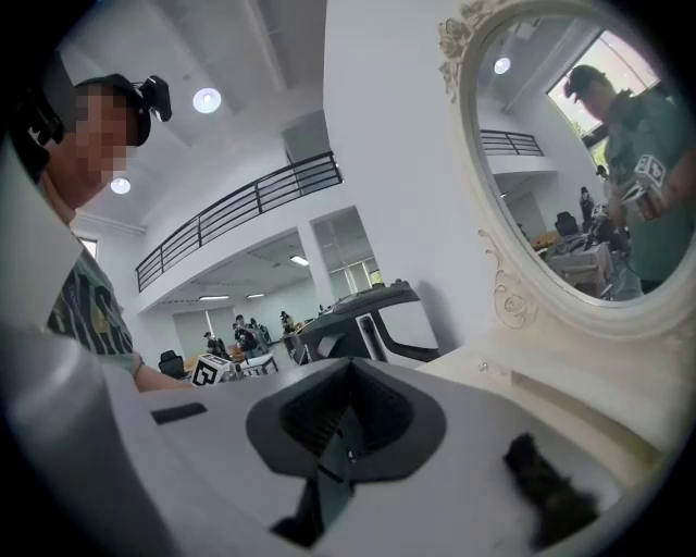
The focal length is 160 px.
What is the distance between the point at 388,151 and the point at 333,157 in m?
2.623

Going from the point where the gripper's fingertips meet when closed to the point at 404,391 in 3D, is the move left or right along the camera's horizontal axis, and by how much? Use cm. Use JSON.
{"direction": "right", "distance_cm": 3.2}

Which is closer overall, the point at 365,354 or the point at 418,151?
the point at 418,151

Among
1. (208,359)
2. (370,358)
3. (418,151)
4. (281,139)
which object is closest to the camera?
(208,359)

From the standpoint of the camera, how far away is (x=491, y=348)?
0.358 metres

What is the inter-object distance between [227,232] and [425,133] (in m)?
3.265

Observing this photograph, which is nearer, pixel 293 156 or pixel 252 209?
pixel 252 209

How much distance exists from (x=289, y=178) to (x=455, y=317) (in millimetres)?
3376

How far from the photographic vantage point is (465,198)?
16.00 inches

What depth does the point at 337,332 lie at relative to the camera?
28.99 inches

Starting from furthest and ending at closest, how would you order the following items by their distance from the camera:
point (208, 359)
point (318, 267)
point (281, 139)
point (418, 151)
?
point (281, 139), point (318, 267), point (418, 151), point (208, 359)

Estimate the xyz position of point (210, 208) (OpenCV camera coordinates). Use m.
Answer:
(-2.948, -1.472, 2.647)

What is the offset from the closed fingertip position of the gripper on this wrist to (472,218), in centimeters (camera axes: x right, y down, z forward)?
(37.0, -23.5, 30.5)

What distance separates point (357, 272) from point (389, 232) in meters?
4.345

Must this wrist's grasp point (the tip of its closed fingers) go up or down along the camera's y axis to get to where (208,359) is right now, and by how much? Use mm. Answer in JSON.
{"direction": "down", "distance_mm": 116}

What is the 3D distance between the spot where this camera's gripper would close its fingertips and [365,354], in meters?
0.689

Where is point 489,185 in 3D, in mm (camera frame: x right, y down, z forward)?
(354, -239, 312)

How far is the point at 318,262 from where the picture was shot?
2437 millimetres

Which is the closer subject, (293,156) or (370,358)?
(370,358)

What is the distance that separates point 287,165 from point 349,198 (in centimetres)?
155.9

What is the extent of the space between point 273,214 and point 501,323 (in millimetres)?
3018

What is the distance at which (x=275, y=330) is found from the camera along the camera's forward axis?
203.60 inches

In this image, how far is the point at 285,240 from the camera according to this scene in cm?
323.8

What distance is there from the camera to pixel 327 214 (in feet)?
8.265

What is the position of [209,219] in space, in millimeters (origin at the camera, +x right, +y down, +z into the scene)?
(-2947, -1235, 2663)

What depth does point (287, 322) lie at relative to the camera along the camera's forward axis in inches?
204.12

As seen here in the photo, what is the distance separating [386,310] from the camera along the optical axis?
2.457 feet
